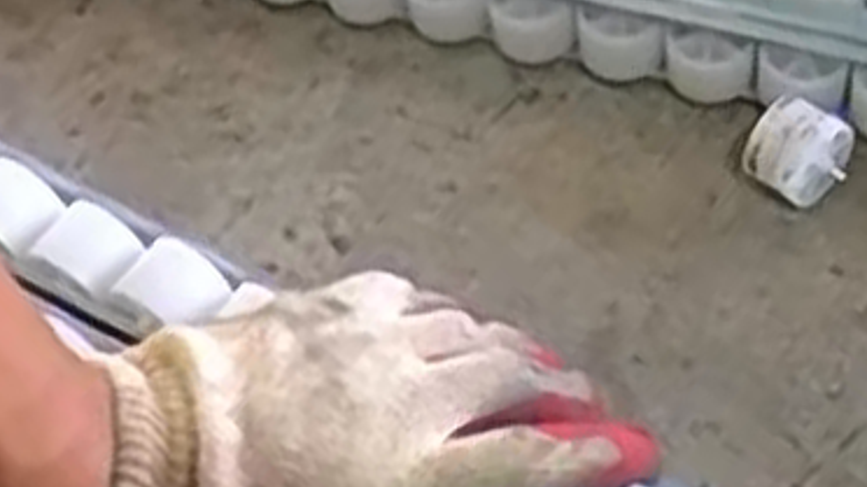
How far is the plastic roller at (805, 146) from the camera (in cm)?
58.3
